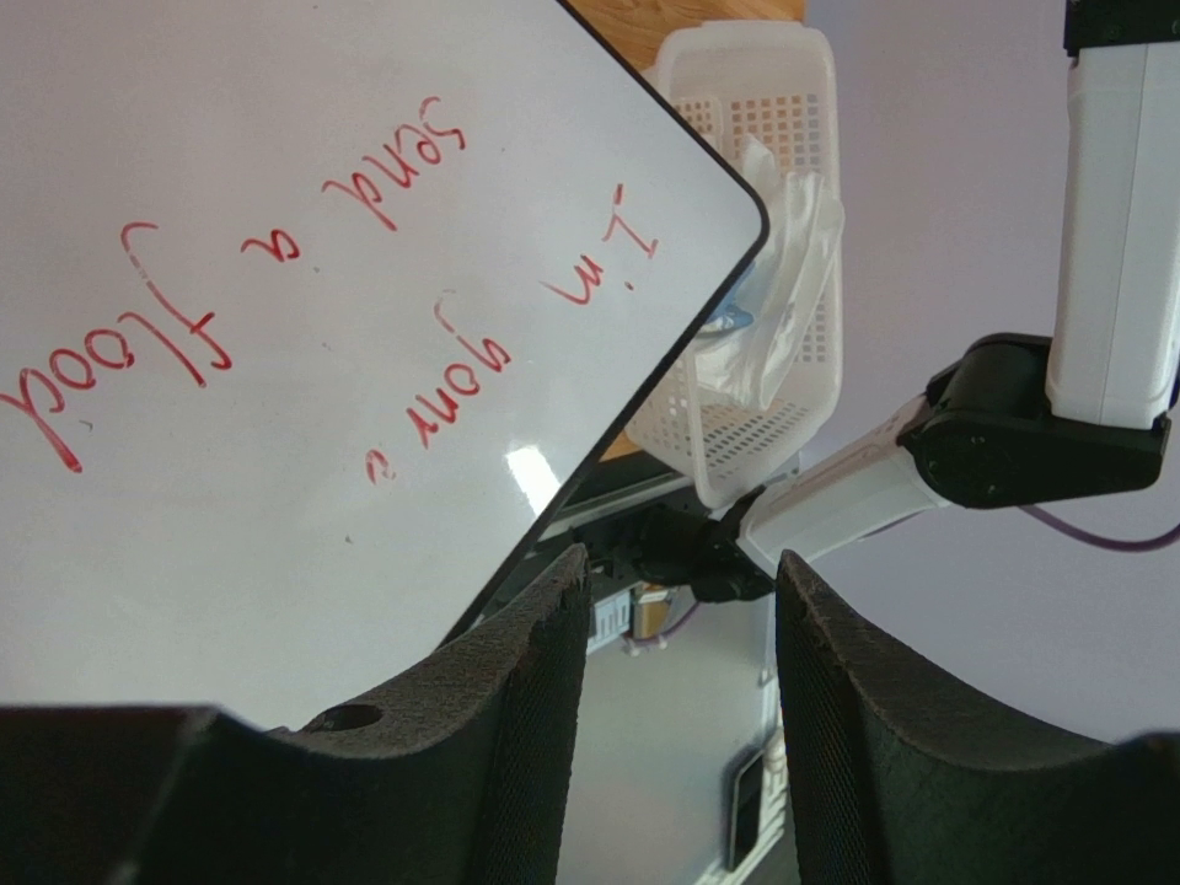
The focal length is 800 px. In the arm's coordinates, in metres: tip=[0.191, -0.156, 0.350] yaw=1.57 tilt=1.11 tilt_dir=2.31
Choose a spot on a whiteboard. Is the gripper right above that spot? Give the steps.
Whiteboard: at (321, 243)
Going straight down, the gripper lands at: (146, 419)
Offset right in the image ≈ 0.072 m
Offset up in the image ≈ 0.061 m
Image right, in the arm's axes = (cos(yaw), sin(yaw)) = (cos(1.57), sin(1.57)) = (0.001, 1.000)
Image up, in the arm's axes = (-sin(yaw), cos(yaw)) = (-1.000, 0.001)
Move = offset right × image right + offset up × image up = 0.072 × (0.001, 1.000) + 0.061 × (-1.000, 0.001) = (-0.061, 0.072) m
New position = tip + move = (0.191, -0.156) + (-0.061, 0.072) = (0.130, -0.084) m
Length of the move = √((-0.061)² + 0.072²) = 0.094 m
Lined up (within 0.02 m)? 0.094 ≥ 0.02, so no
